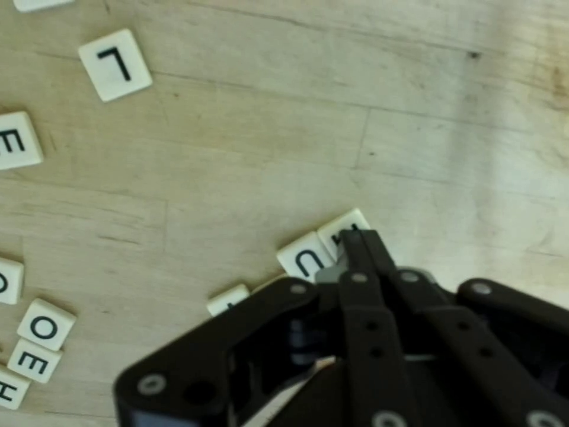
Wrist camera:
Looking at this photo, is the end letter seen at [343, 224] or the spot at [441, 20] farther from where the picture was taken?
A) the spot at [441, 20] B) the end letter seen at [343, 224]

B)

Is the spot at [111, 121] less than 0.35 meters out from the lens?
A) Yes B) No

A)

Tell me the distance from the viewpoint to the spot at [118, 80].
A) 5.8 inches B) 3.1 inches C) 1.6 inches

A)

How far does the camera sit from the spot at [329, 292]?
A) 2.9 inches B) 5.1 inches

B)

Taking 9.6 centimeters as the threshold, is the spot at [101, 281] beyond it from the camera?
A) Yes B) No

A)

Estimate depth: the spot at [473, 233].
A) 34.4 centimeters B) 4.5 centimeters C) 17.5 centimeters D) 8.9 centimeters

C)

